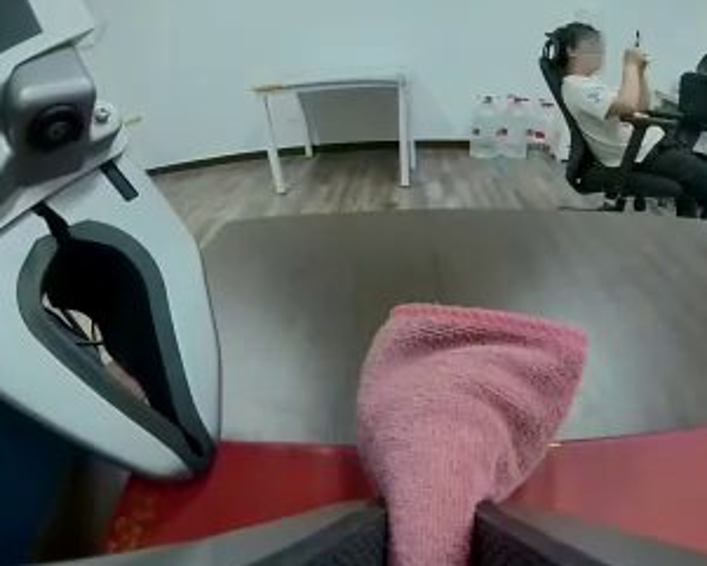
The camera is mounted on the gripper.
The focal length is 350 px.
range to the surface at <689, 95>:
1.5 metres.
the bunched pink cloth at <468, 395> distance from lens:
0.1 metres.
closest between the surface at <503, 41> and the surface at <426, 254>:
The surface at <426, 254>.
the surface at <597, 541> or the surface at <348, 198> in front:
The surface at <597, 541>.
